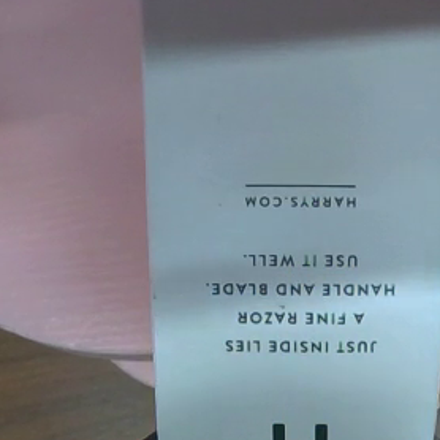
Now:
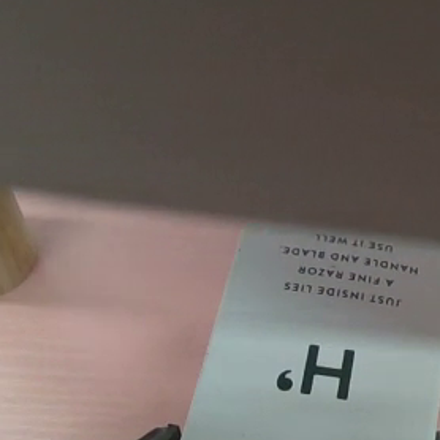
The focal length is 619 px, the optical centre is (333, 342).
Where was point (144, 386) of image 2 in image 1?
[87, 184]
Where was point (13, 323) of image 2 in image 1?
out of view
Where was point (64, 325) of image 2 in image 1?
out of view
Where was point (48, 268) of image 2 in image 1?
out of view
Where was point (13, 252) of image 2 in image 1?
out of view
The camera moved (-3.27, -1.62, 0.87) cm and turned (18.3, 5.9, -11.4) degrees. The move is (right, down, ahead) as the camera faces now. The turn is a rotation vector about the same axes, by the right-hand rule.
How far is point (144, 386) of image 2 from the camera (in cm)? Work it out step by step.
Match in image 1: (87, 184)
Lens distortion: small
Corrected for the turn = (87, 184) rotated by (-18.3, -5.9, 11.4) degrees = (39, 330)
Disparity in x = 39 - 144 = -105 px
Pixels from centre = 39 - 333 = -294 px
Depth = (focal length * move right - pixels from centre * move ahead) / disparity = (619 * (-3.27) - (-294) * 0.87) / (-105) = (-2024.13 - (-255.78)) / (-105) = -1768.35 / (-105) = 16.8 cm
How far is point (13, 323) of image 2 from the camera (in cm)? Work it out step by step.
Match in image 1: out of view, so can't triangulate
Estimated depth: about 17.0 cm
